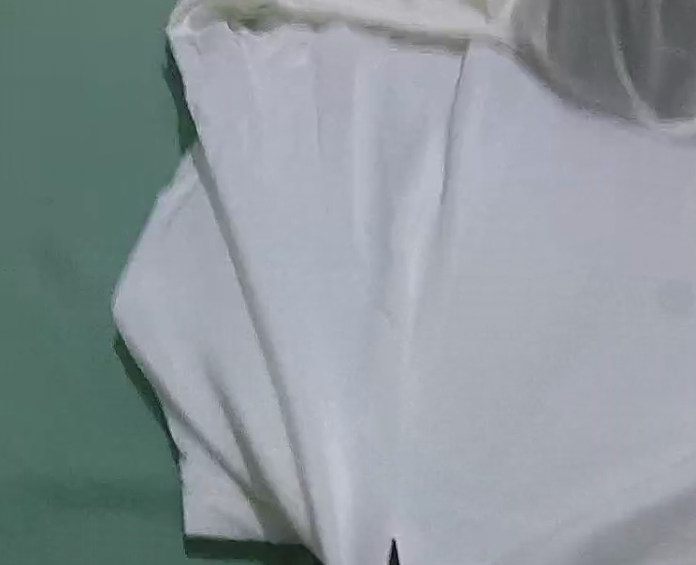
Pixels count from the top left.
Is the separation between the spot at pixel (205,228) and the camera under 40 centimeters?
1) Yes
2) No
1
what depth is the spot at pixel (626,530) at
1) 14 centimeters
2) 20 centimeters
1
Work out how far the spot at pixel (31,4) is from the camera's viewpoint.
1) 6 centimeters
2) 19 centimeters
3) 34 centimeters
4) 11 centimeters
3
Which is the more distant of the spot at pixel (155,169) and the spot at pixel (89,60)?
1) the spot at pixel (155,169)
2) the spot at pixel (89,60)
2
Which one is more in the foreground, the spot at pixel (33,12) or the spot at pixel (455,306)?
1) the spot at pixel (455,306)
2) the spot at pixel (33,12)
1
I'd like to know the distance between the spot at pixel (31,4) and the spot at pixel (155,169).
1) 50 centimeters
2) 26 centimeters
2
